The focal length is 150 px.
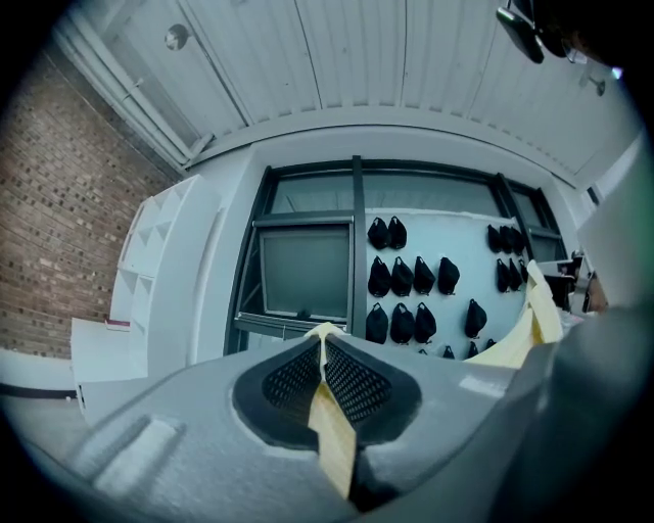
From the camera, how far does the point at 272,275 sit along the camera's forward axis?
1.348m

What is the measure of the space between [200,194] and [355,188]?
3.674 ft

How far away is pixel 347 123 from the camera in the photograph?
110.2 cm

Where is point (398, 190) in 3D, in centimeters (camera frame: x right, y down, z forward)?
(70.7, -65.1, 134.8)

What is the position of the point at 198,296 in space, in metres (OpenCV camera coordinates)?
(-0.797, 0.248, 0.803)

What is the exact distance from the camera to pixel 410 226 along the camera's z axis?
1130mm

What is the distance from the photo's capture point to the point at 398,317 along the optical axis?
2.945 feet

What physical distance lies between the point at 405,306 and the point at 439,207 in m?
1.001

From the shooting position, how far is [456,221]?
107.2 centimetres

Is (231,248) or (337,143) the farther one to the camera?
(337,143)

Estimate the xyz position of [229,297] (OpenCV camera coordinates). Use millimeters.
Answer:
(-726, 307, 1048)

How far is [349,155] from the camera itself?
1.340 m

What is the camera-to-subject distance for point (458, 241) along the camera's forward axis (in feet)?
3.339

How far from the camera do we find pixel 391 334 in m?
0.905

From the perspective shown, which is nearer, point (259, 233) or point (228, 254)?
point (228, 254)

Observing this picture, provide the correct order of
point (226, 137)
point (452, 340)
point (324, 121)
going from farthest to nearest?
point (226, 137) → point (324, 121) → point (452, 340)

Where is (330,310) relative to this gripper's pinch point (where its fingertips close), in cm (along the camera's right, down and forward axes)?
(3.7, 37.5, 110.9)

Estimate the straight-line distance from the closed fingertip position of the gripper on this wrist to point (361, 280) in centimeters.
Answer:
87.3

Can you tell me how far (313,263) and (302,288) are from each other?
23.6cm

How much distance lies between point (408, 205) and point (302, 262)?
1.076 m

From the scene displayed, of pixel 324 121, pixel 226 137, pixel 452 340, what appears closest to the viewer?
pixel 452 340

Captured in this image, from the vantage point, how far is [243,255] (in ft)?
3.857

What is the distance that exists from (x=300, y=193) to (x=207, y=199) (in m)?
0.913

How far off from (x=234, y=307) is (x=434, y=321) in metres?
1.412

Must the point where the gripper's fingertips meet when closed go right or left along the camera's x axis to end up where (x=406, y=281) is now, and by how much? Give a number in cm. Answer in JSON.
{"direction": "right", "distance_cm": 51.8}

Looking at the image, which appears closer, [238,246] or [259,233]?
[238,246]

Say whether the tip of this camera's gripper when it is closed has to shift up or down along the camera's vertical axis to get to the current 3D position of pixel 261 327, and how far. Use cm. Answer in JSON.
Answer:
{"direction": "down", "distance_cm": 43.7}
